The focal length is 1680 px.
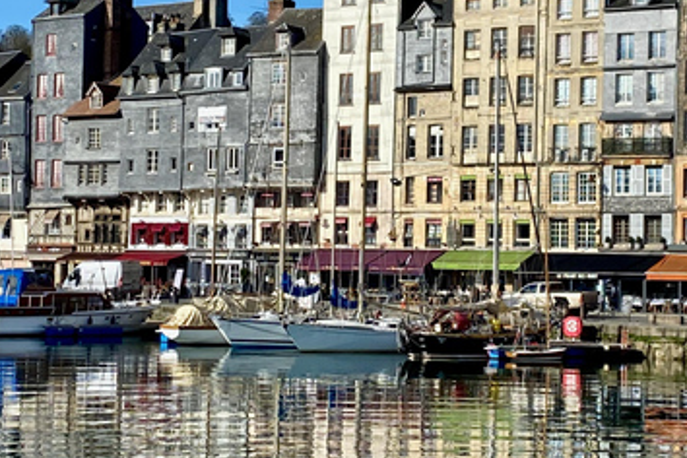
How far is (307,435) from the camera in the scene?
114ft

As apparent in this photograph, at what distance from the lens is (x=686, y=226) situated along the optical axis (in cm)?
7342

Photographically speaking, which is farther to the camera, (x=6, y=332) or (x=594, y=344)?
(x=6, y=332)

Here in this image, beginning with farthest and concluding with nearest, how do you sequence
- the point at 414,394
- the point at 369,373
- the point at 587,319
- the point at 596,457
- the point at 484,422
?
the point at 587,319 > the point at 369,373 > the point at 414,394 > the point at 484,422 > the point at 596,457

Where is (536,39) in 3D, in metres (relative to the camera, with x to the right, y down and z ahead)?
(9.12, -8.93, 79.38)

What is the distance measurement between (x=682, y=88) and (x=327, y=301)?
60.4ft

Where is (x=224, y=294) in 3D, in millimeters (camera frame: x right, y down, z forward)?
(-5672, 3094, 79997)

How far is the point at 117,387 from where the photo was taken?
47.4 m

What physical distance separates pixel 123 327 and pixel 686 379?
30.2 meters

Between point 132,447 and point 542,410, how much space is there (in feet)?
42.3

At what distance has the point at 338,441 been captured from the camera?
33855 millimetres

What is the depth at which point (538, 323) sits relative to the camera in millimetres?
63509

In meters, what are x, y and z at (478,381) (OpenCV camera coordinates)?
(4.12, 4.66, 51.29)

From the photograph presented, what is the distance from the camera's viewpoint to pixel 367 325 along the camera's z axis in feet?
206

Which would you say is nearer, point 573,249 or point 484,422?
point 484,422

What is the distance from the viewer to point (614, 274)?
239ft

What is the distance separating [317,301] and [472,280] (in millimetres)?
13349

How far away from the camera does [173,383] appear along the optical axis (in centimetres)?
4933

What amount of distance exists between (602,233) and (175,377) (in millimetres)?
29698

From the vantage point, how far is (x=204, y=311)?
70367 mm

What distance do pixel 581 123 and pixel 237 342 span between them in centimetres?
2204

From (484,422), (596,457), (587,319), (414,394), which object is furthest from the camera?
(587,319)

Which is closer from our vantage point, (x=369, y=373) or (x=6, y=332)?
(x=369, y=373)
